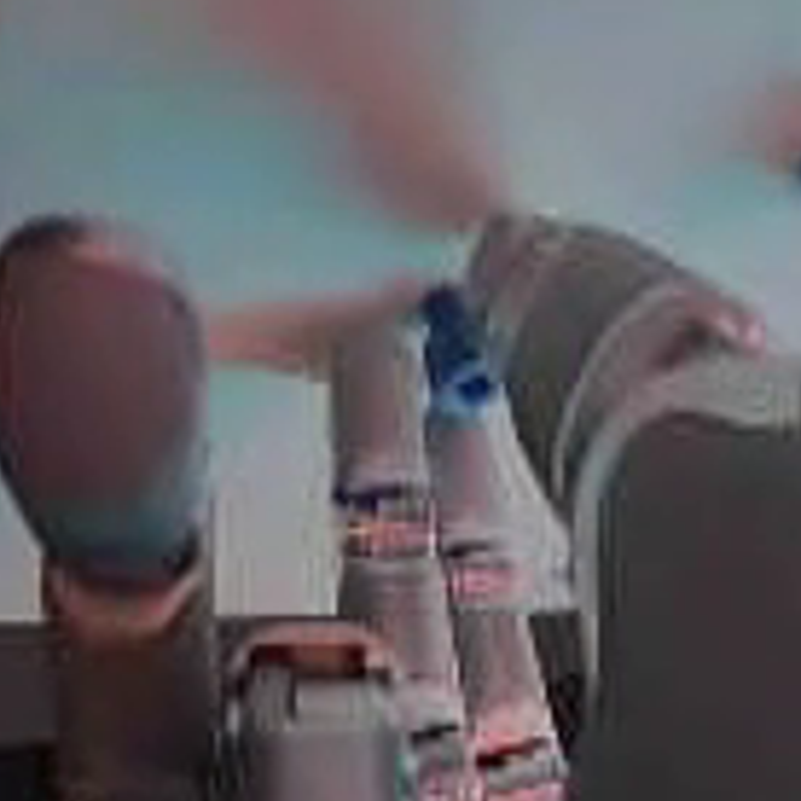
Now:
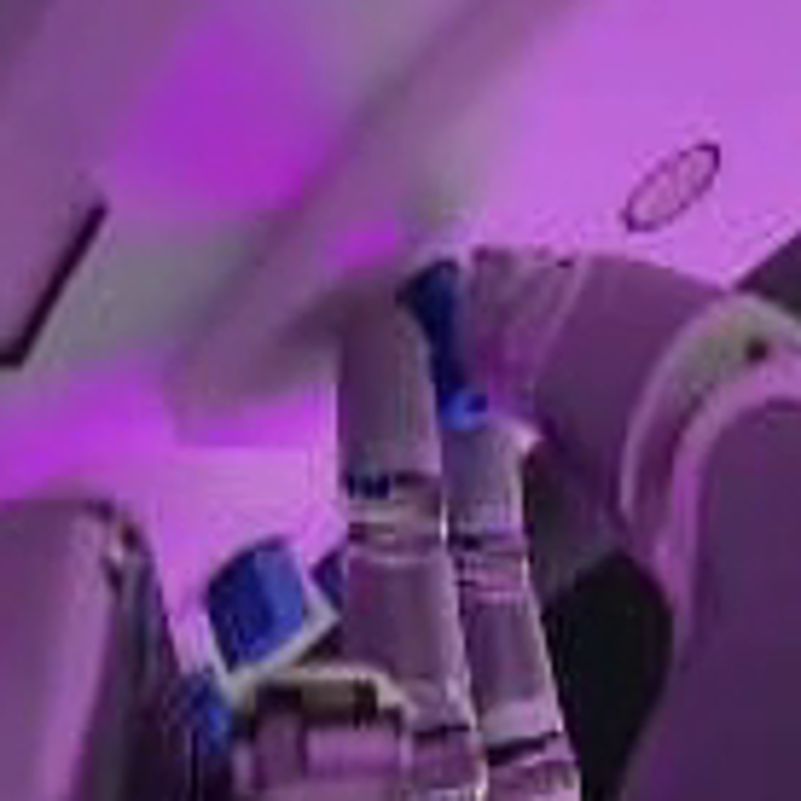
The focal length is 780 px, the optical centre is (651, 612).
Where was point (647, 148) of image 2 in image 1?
out of view
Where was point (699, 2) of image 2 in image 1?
out of view
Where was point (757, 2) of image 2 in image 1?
out of view
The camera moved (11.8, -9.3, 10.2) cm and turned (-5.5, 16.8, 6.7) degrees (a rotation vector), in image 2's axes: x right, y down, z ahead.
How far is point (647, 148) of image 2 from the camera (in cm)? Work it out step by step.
In image 1: out of view, so can't triangulate
Depth by eye ≈ 13.0 cm
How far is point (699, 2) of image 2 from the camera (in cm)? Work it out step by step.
In image 1: out of view, so can't triangulate
Depth by eye ≈ 10.4 cm
